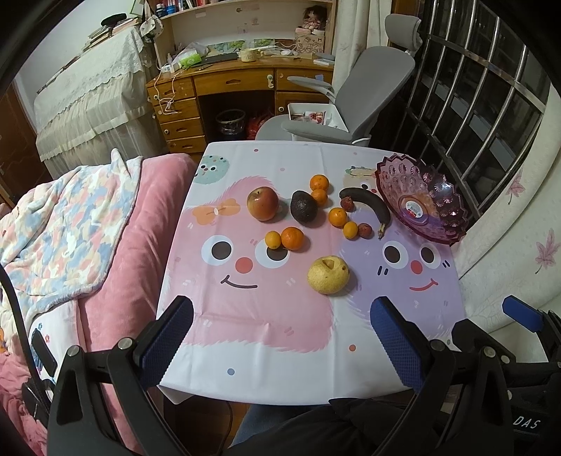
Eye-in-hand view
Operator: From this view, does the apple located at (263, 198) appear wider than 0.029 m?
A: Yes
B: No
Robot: A
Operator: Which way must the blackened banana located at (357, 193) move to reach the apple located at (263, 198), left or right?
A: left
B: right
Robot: A
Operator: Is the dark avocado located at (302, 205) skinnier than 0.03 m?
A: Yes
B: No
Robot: B
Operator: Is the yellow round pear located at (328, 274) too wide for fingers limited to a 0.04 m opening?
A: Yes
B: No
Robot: A
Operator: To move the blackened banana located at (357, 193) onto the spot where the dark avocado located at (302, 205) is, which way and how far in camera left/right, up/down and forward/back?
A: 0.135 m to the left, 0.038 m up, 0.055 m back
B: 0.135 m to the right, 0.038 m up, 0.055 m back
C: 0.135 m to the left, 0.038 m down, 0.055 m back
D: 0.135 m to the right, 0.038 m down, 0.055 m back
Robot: C
